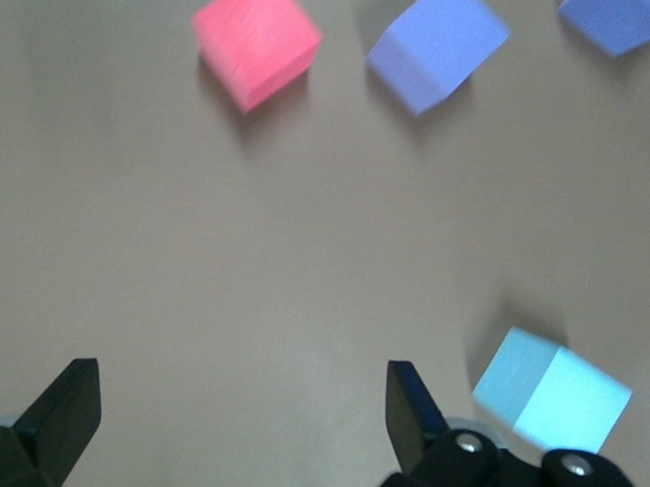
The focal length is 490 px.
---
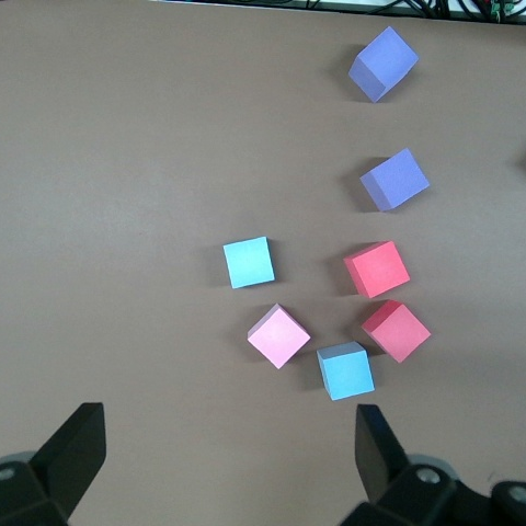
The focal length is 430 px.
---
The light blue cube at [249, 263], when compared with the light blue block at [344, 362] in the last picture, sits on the left.
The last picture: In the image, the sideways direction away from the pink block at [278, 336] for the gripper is left.
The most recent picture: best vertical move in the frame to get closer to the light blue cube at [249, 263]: up
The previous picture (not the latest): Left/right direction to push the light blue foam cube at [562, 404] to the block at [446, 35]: left.
